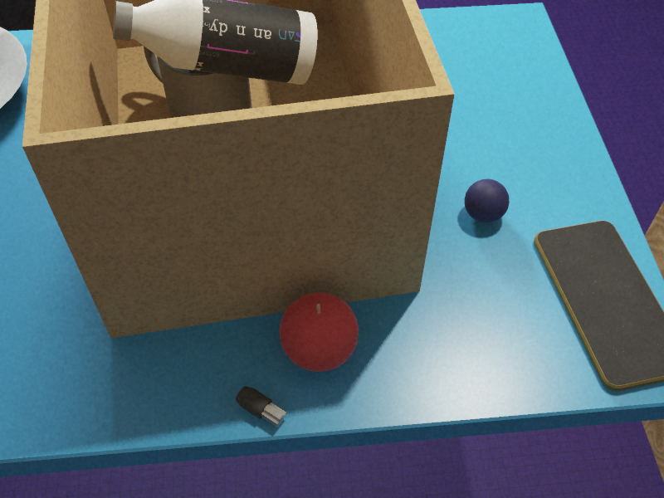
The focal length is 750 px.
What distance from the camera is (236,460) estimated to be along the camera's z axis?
4.349ft

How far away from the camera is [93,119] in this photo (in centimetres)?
62.0

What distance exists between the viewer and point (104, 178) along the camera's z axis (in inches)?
18.29

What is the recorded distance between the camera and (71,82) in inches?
21.80

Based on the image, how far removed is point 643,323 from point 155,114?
50.2cm

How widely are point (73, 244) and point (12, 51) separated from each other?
39.7 centimetres

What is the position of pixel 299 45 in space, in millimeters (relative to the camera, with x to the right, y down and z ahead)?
(-28, -173, 633)

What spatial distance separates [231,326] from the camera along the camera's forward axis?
0.616m

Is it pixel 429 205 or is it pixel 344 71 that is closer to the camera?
pixel 429 205

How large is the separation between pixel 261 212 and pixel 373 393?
0.561 feet

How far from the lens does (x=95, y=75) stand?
2.159 ft

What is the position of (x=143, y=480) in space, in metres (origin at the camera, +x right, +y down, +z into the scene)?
(-0.330, 0.404, 1.303)

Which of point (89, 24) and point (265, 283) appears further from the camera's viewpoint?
point (89, 24)

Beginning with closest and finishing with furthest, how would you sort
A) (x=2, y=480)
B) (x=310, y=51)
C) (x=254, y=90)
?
(x=310, y=51) → (x=254, y=90) → (x=2, y=480)

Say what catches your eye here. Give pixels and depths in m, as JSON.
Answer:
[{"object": "phone", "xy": [607, 302], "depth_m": 0.621}, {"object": "ball", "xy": [486, 201], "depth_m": 0.653}, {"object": "bottle", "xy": [223, 36], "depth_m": 0.612}, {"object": "plug", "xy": [260, 406], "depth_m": 0.558}]

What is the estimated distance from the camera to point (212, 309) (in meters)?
0.602

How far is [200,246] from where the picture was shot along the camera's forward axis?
53.6 cm

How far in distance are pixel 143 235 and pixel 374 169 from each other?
166 mm
